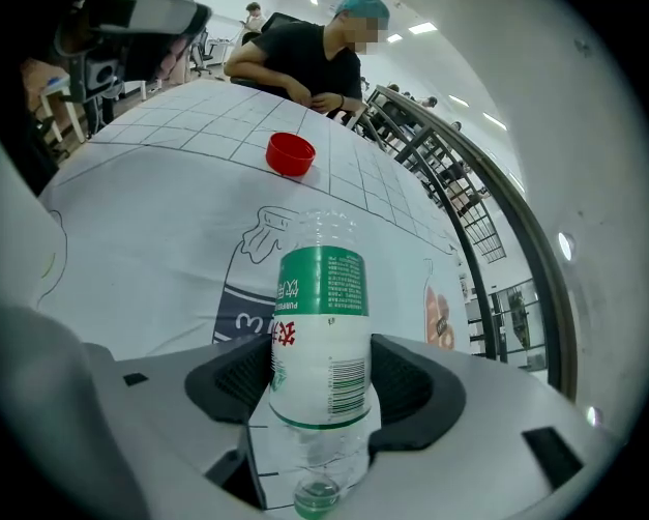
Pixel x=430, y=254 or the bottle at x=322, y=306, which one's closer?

the bottle at x=322, y=306

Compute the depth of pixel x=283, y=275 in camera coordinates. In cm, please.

9.0 cm

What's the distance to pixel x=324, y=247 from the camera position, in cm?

8.7 cm

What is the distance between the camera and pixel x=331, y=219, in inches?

3.8 in

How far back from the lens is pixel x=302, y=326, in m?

0.072 m

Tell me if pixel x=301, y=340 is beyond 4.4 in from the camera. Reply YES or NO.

NO

